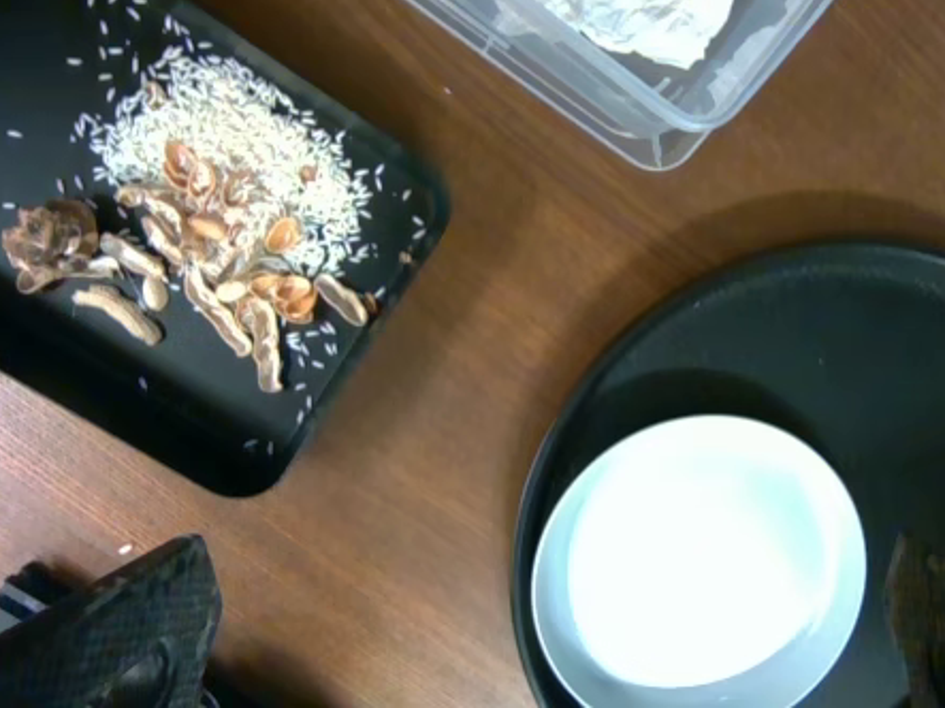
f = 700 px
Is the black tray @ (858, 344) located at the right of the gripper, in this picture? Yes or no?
Yes
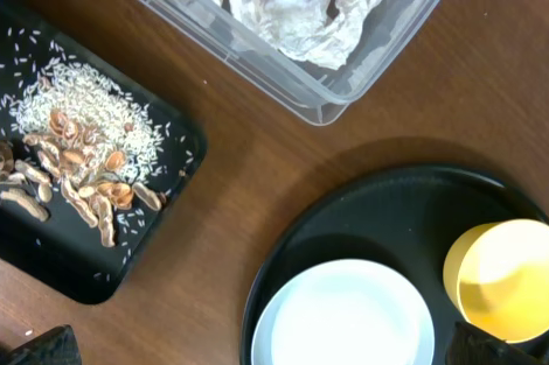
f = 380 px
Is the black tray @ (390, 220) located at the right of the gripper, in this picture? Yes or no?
Yes
